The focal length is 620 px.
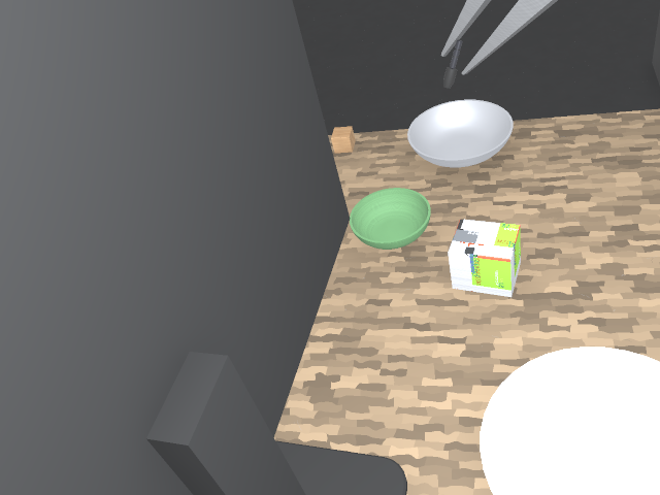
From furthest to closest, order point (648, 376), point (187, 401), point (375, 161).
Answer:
point (375, 161), point (648, 376), point (187, 401)

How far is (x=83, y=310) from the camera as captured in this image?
0.908 ft

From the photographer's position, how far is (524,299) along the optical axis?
680 mm

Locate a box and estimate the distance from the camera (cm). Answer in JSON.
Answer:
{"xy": [485, 257], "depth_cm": 65.6}

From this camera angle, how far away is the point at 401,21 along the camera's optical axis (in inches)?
108.45

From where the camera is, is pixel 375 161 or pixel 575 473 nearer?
pixel 575 473

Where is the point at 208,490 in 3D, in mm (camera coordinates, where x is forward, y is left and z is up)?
(354, 69, -138)

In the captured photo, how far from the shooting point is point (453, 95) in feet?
7.36

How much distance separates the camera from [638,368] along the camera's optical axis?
578 millimetres

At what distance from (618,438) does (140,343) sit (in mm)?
434

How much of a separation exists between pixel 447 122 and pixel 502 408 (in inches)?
18.90

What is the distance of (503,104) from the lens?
2.13 metres

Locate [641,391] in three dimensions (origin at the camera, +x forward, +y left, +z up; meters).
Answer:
(0.567, -0.284, -0.131)

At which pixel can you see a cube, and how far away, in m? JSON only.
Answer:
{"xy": [342, 139], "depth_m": 0.933}

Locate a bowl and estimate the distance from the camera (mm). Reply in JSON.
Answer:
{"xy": [460, 132], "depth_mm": 915}

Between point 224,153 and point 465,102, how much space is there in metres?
0.60

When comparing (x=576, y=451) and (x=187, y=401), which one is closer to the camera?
(x=187, y=401)

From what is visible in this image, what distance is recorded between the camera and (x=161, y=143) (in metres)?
0.33

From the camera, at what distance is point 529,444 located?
559 mm

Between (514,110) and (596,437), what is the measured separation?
1711 millimetres
